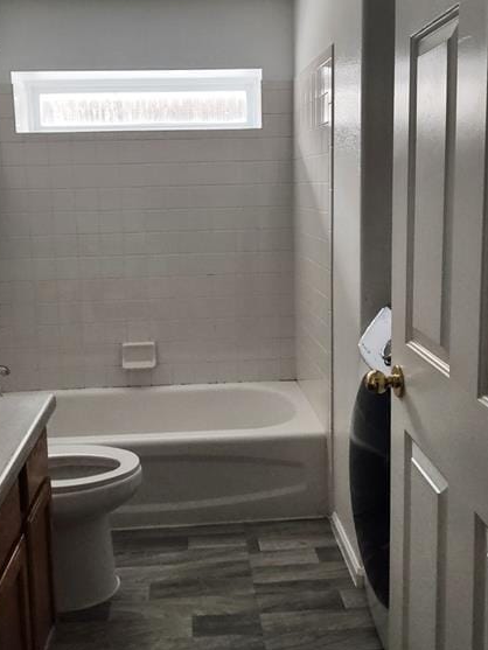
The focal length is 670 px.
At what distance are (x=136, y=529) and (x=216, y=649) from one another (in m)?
0.84

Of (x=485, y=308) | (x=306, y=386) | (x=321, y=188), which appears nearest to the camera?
(x=485, y=308)

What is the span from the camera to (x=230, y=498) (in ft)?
9.56

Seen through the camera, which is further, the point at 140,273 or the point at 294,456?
the point at 140,273

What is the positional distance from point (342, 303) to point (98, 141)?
1586 millimetres

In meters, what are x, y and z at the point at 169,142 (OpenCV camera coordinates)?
(-0.38, -0.93, 3.32)

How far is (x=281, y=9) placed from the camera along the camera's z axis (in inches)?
127

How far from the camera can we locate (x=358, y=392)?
2.14 metres

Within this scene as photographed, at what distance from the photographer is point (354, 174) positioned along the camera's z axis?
2.27 m

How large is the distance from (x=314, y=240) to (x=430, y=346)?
1.78m

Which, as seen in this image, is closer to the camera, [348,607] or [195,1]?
[348,607]

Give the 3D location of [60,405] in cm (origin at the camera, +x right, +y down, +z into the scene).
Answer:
(-93, 41, 339)

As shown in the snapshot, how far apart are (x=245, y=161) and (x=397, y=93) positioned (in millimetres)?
2081

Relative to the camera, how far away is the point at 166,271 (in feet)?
11.3

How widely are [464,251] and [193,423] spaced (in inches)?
101

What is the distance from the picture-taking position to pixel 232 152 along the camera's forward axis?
3.37 metres

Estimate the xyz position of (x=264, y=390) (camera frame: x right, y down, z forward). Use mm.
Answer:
(104, 334, 3471)

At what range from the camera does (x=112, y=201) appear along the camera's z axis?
3355 millimetres

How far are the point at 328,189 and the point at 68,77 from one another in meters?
1.54

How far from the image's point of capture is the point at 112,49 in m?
3.18

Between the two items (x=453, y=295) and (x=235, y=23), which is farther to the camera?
(x=235, y=23)

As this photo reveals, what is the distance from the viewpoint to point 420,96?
1.23 metres

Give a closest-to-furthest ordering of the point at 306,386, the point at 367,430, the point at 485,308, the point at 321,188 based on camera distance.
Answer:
the point at 485,308 → the point at 367,430 → the point at 321,188 → the point at 306,386
